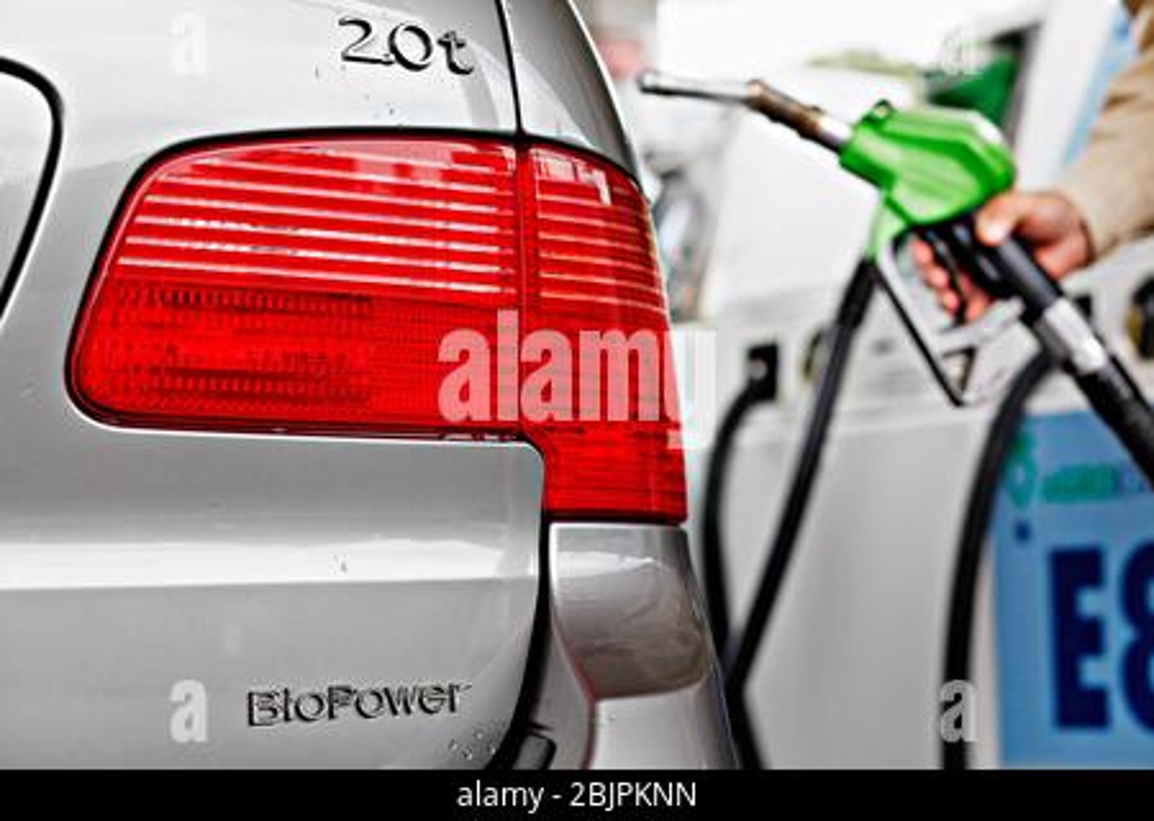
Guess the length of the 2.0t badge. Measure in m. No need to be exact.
0.1 m
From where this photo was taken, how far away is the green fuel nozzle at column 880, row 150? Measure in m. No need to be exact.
2.6 m
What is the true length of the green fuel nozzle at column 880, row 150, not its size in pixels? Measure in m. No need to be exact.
0.4 m
